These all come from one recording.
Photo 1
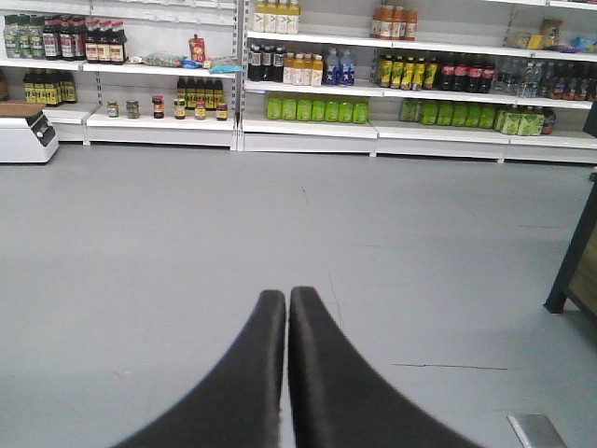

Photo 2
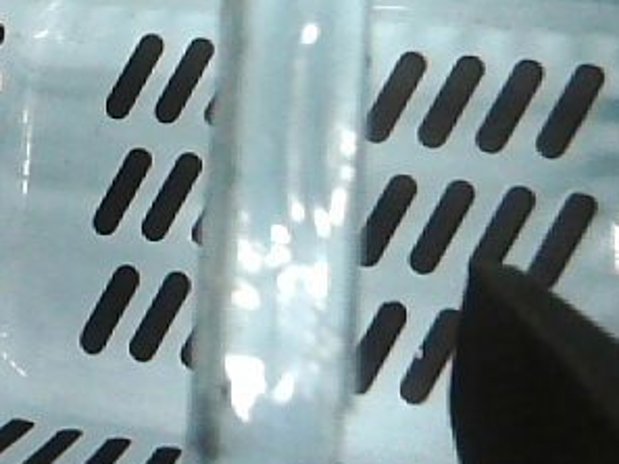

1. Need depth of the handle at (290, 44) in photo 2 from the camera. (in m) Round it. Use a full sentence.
Relative to the camera, the handle at (290, 44) in photo 2 sits at a depth of 0.1 meters.
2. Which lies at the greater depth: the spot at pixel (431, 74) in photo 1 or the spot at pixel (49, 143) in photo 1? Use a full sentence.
Checking the spot at pixel (431, 74) in photo 1 against the spot at pixel (49, 143) in photo 1, the farther from the camera turns out to be the spot at pixel (431, 74) in photo 1.
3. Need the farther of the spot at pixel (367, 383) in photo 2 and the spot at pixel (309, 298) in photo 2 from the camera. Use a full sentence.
Ranking the spot at pixel (367, 383) in photo 2 and the spot at pixel (309, 298) in photo 2 by depth, the farther comes out as the spot at pixel (367, 383) in photo 2.
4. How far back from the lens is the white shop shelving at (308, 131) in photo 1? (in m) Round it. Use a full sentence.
The white shop shelving at (308, 131) in photo 1 lies at roughly 3.0 meters from the camera.
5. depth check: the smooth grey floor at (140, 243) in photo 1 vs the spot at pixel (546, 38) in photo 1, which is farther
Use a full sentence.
Of the smooth grey floor at (140, 243) in photo 1 and the spot at pixel (546, 38) in photo 1, the more remote from the camera is the spot at pixel (546, 38) in photo 1.
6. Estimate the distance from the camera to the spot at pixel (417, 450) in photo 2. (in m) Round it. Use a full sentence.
As far as I can tell, the spot at pixel (417, 450) in photo 2 is 0.3 meters from the camera.
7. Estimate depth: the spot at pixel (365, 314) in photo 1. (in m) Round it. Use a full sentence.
Measured from the camera, the spot at pixel (365, 314) in photo 1 is 1.6 meters away.
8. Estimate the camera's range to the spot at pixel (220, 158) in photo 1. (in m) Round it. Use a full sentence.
The spot at pixel (220, 158) in photo 1 appears at a camera distance of 2.8 meters.
